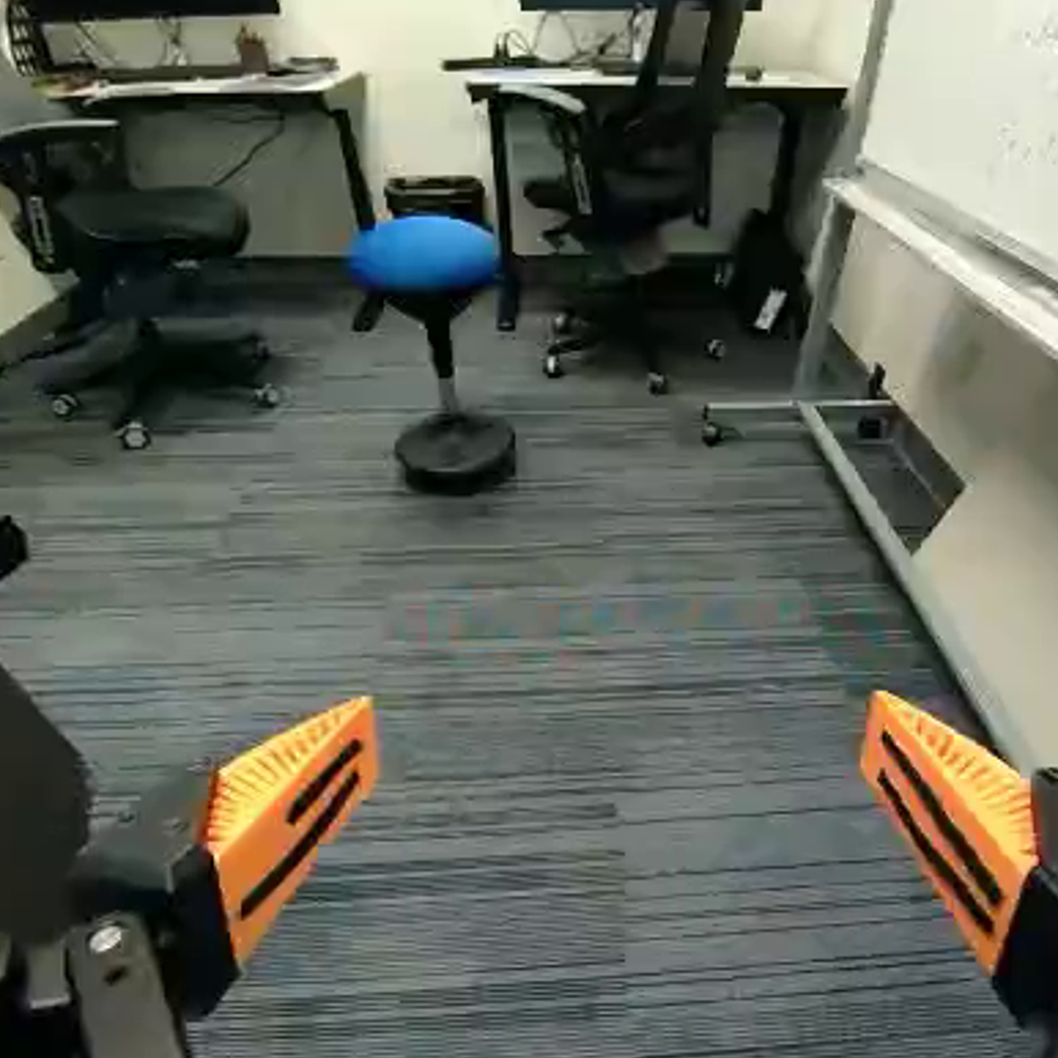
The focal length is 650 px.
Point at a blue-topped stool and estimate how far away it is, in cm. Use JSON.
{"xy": [426, 264], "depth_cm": 132.5}
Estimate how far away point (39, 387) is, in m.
2.086
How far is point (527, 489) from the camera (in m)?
1.707
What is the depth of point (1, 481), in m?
1.715
